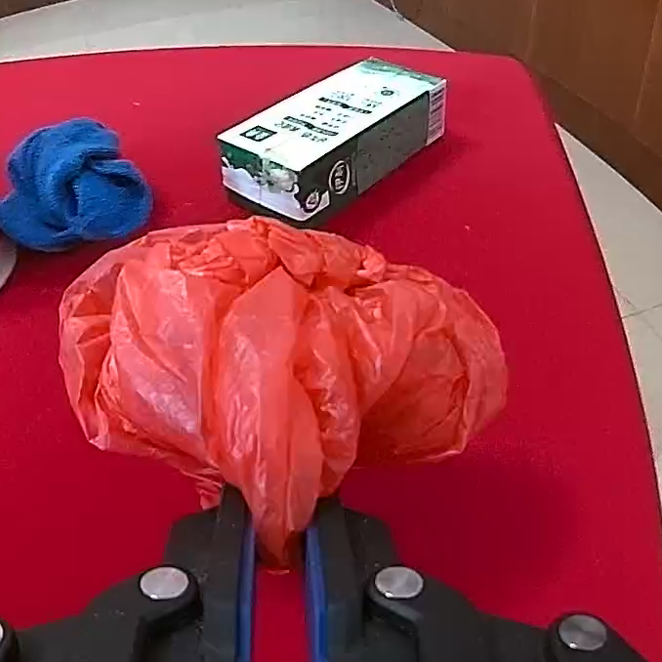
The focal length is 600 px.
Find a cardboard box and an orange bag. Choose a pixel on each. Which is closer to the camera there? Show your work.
Cardboard box: pixel (322, 146), depth ≈ 26.5 cm
Orange bag: pixel (252, 353), depth ≈ 10.8 cm
Depths: 10.8 < 26.5
Answer: orange bag
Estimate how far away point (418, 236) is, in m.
0.272
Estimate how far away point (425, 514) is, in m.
0.175
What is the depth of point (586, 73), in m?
1.116
